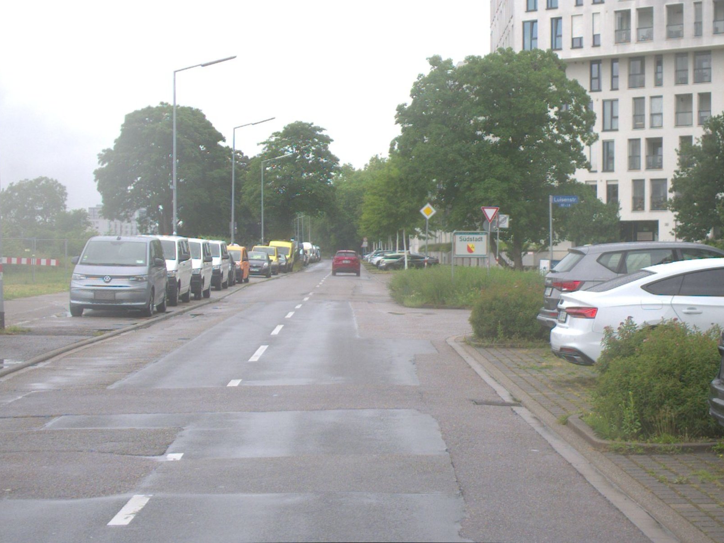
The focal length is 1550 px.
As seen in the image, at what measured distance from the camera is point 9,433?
42.4ft

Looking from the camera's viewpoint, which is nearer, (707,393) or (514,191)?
(707,393)

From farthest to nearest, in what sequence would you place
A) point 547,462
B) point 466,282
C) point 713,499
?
point 466,282 > point 547,462 > point 713,499

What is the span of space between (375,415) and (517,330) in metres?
11.2

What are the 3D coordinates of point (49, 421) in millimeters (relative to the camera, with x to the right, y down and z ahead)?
(-2844, 1359, 14103)

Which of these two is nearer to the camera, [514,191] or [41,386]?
[41,386]

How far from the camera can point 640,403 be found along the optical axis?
12.3m

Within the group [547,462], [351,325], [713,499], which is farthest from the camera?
[351,325]

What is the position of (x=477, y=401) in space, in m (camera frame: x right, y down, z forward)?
(1.18, 1.31, 15.77)

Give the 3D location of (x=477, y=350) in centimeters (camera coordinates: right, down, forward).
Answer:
(175, 119, 2354)

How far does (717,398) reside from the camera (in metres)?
12.0

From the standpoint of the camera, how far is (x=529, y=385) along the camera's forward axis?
17652 millimetres

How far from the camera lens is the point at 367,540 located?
8258 millimetres

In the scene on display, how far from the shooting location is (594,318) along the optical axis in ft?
56.4

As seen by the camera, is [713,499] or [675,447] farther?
[675,447]

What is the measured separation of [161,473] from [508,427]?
3822 millimetres

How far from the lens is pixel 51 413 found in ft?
47.6

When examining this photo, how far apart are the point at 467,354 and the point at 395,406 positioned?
24.8 ft

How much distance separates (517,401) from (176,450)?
5221 millimetres

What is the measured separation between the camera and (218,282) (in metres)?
51.0

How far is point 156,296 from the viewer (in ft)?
118

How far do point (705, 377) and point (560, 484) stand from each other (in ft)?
7.79

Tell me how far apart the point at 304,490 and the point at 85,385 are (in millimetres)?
7642
